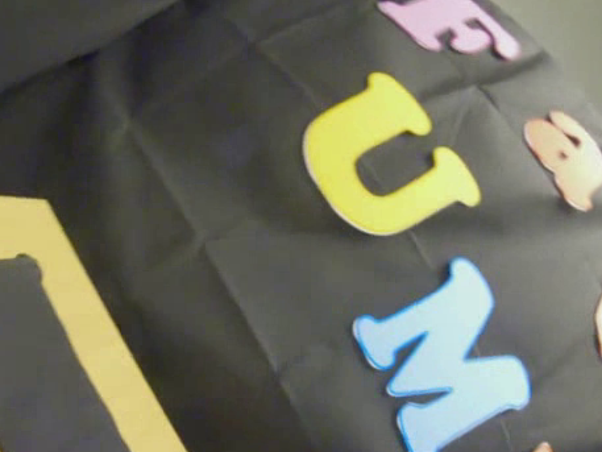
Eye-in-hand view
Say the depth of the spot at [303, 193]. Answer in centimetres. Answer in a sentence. Looking through the camera, the spot at [303, 193] is about 84.7 centimetres away.
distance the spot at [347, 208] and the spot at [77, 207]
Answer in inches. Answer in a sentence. In the real scene, the spot at [347, 208] and the spot at [77, 207] are separated by 23.0 inches, point to point.
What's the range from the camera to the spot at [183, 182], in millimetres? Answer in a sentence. The range from the camera to the spot at [183, 182] is 850 millimetres.
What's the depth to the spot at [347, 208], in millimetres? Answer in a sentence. The depth of the spot at [347, 208] is 844 millimetres.
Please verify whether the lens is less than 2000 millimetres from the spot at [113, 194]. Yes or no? yes
